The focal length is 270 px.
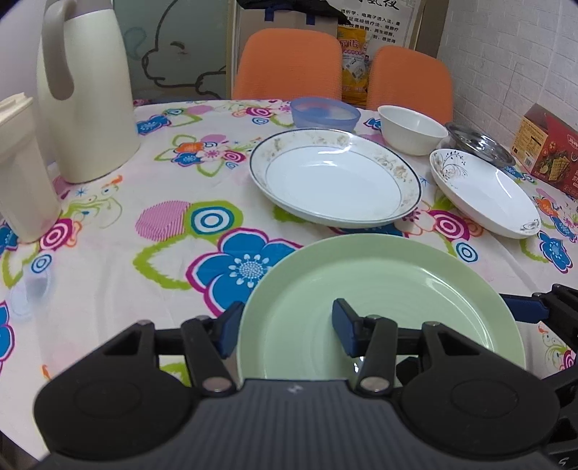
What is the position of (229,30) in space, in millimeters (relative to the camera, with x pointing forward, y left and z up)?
(1014, 346, 1048)

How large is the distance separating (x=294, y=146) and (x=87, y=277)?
26.3 cm

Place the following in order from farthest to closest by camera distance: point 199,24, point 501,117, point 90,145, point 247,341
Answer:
point 199,24, point 501,117, point 90,145, point 247,341

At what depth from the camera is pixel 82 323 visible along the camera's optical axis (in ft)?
0.471

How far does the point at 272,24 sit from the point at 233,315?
121.9 cm

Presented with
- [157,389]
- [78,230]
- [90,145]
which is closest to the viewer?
[157,389]

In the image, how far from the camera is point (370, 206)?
261mm

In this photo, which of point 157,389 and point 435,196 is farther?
point 435,196

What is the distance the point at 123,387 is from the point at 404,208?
0.800ft

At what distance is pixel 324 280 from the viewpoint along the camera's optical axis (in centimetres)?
17.9

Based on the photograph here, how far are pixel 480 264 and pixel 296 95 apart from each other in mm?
819

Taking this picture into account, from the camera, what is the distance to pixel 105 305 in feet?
0.520

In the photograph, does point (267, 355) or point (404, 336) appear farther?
point (267, 355)

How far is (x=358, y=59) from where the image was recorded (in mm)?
1068

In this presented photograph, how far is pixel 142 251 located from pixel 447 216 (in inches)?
12.27

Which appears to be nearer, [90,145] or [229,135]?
[90,145]

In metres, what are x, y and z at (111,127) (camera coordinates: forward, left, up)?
(0.247, 0.227, 0.137)

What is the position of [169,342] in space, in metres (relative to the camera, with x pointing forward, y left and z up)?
(0.088, 0.049, -0.039)

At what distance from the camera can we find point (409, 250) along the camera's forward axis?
189 millimetres

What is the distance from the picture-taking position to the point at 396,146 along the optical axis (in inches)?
14.45

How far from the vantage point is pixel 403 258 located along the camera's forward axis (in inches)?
7.55

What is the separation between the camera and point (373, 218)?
24.7cm

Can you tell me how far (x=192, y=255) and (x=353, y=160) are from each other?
21.8 cm
